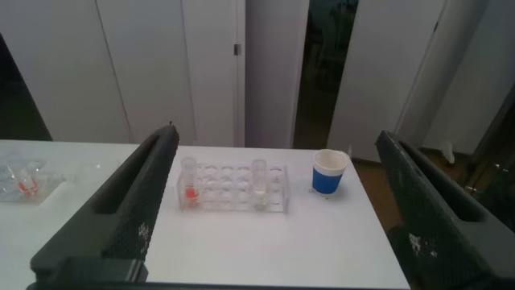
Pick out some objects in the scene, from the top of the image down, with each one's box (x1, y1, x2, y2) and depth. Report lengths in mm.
- blue and white cup: [312, 149, 350, 195], 603 mm
- clear plastic bag: [0, 152, 64, 203], 576 mm
- clear plastic test tube: [181, 157, 199, 208], 583 mm
- clear plastic test tube: [251, 160, 267, 210], 548 mm

